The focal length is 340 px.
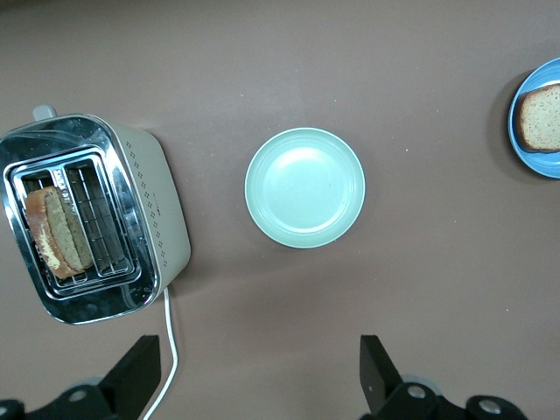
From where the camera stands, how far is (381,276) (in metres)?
0.607

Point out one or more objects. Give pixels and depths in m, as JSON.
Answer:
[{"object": "plate", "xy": [521, 153], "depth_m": 0.574}]

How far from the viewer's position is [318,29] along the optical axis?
0.551 metres

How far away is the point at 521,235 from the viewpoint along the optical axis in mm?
604

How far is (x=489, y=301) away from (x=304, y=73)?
0.525 m

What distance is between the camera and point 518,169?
1.934 feet

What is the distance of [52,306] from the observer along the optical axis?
1.343 feet

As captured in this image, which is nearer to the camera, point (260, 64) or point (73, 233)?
point (73, 233)

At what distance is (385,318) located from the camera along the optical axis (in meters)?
0.618

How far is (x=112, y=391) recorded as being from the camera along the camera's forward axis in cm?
11.3

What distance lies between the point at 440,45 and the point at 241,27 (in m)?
0.330

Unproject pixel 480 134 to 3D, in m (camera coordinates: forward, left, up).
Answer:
(0.580, -0.341, 0.137)

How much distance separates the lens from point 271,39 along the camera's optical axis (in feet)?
1.809

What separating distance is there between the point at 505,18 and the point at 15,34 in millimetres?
797

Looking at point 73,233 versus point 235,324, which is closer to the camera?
point 73,233

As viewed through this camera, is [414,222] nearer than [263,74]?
No

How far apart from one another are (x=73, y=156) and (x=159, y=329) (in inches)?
13.93

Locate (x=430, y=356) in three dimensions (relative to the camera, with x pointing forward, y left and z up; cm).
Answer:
(63.0, -27.5, -26.7)
